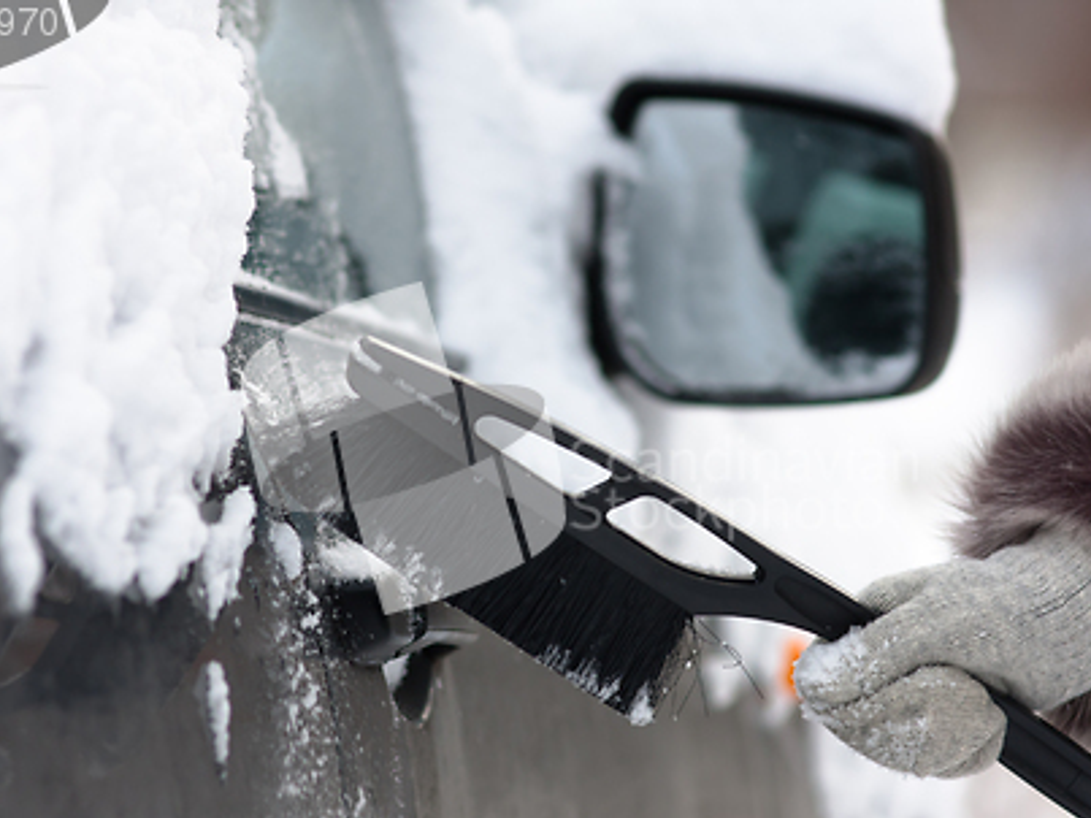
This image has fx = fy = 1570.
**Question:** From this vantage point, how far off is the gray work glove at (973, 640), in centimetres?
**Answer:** I'd estimate 77.4 centimetres.

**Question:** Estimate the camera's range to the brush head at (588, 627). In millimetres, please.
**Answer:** I'd estimate 725 millimetres.

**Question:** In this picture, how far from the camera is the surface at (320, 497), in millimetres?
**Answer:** Around 647 millimetres.

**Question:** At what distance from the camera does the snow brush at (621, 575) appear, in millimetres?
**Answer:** Approximately 726 millimetres.

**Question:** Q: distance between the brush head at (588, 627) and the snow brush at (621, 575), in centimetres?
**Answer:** roughly 2.8 centimetres

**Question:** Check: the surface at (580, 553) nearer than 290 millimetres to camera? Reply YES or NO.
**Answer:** NO

